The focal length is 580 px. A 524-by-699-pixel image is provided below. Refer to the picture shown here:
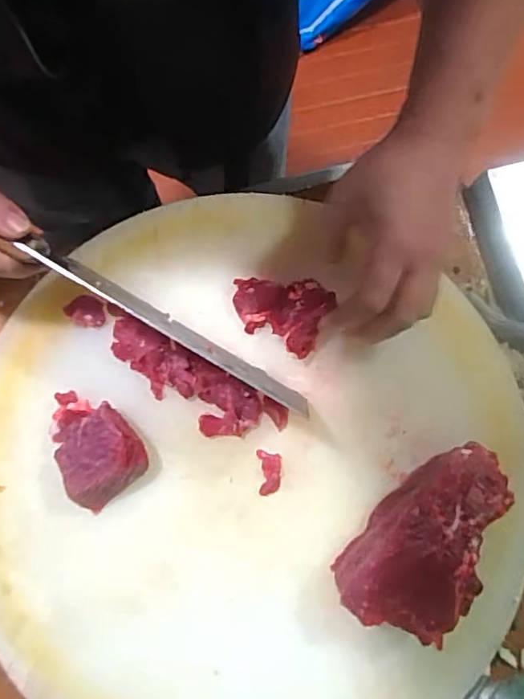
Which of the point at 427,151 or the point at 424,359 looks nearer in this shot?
the point at 427,151

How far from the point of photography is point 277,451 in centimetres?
43.7

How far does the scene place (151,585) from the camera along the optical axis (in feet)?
1.371

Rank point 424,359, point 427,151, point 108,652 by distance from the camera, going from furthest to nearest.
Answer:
1. point 424,359
2. point 108,652
3. point 427,151

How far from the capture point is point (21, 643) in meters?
0.405

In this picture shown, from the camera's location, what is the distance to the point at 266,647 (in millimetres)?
418

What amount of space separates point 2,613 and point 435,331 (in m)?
0.373

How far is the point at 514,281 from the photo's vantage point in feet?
1.625

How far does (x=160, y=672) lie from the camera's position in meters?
0.407

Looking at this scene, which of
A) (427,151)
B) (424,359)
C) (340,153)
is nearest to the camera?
(427,151)

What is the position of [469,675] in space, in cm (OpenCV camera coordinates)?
(14.4, 22.5, 42.1)

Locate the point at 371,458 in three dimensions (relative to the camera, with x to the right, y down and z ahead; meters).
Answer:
(0.081, 0.080, 0.438)

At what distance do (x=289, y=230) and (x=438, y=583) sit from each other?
268mm

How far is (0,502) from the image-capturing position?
1.372ft

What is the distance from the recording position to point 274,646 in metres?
0.418

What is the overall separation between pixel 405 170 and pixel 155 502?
0.941ft

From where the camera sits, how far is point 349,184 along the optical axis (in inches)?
15.04

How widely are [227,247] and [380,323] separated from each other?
139 millimetres

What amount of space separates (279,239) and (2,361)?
0.762 feet

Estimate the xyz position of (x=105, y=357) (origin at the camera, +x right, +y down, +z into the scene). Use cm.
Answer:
(-11.9, 0.5, 44.1)

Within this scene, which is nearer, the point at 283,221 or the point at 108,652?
the point at 108,652

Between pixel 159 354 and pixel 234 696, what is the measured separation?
23.9 cm
